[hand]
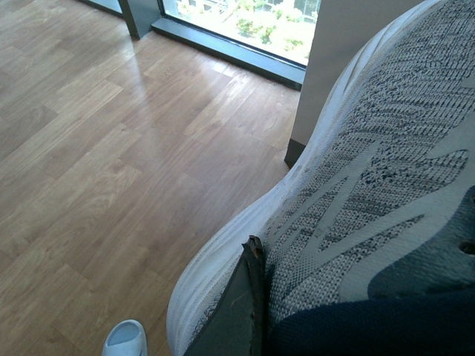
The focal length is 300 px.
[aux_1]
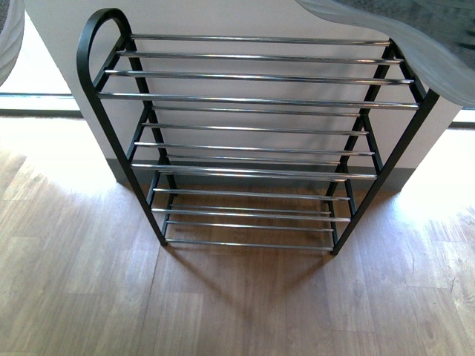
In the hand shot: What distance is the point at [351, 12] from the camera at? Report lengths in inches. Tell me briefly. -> It's 4 inches away.
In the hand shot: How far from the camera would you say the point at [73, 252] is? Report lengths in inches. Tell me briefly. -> Close to 23 inches.
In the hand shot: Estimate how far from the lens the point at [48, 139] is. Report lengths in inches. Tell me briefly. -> Maybe 30 inches.
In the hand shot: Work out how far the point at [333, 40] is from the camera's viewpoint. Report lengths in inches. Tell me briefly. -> I'd estimate 5 inches.
